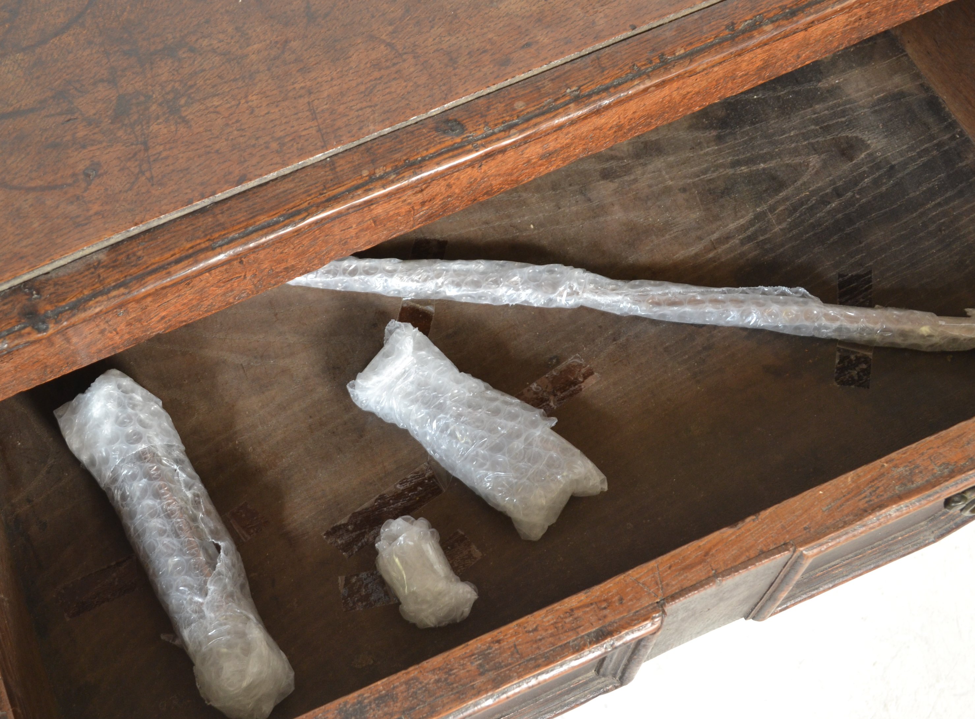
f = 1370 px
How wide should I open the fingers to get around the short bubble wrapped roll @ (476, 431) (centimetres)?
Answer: approx. 6.6 centimetres
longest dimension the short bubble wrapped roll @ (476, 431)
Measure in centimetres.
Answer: approx. 18.0 centimetres
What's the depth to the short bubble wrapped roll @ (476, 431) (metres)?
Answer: approx. 0.947 metres
